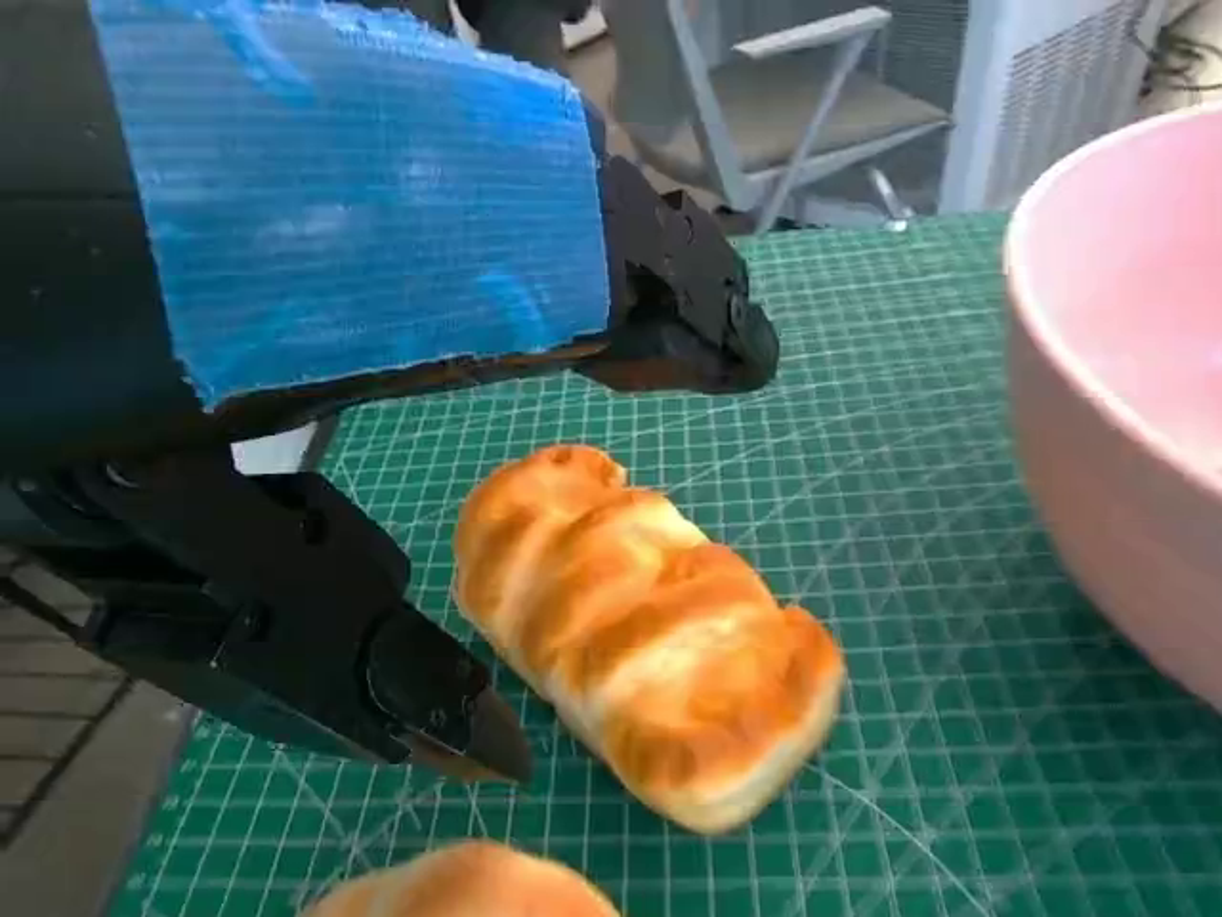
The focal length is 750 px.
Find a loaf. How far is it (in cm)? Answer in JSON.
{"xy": [638, 631], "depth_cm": 16.4}
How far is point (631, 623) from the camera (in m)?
0.166
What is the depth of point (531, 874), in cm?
13.7
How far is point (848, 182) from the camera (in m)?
1.149
